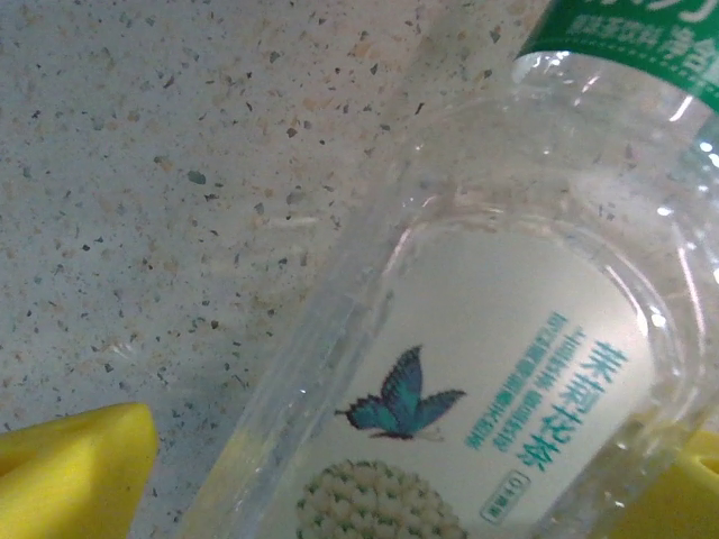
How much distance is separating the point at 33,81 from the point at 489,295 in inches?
5.63

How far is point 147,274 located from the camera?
0.125m

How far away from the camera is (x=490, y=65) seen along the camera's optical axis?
10.3 centimetres

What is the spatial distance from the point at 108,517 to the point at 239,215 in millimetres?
73

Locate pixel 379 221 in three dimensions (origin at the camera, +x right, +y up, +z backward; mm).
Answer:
(5, 12, -112)

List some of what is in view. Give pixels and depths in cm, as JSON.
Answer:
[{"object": "table", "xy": [169, 168], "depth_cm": 12.0}, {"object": "green-label bottle", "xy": [506, 337], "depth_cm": 5.4}]

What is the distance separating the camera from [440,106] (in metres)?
0.106

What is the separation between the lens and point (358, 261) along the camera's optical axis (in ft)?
0.375

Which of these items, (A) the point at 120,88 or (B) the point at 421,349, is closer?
(B) the point at 421,349

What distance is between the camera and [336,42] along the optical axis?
0.357 ft

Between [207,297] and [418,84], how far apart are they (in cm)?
8.0

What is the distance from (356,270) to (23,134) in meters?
0.107

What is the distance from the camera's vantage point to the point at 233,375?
4.89 inches

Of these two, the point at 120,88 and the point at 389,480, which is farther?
the point at 120,88

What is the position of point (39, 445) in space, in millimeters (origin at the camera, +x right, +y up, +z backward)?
(-52, -29, -71)

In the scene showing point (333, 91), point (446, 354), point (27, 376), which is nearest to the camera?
point (446, 354)

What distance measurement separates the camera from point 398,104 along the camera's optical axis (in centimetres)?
10.8

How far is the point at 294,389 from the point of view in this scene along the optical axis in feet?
0.398
